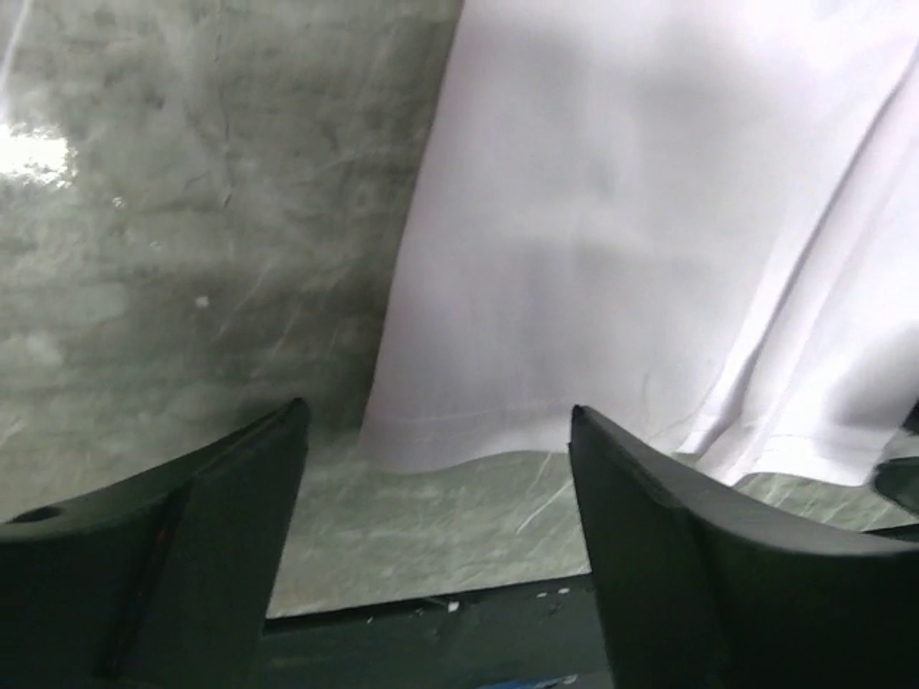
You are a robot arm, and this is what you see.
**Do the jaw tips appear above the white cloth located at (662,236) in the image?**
No.

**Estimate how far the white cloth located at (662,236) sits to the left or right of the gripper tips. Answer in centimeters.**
The lateral offset of the white cloth located at (662,236) from the gripper fingertips is 6.5 centimeters right.

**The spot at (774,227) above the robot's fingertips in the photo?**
Yes.

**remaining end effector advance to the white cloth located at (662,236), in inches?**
The white cloth located at (662,236) lies ahead of the gripper tips, along the gripper axis, by 1.9 inches.

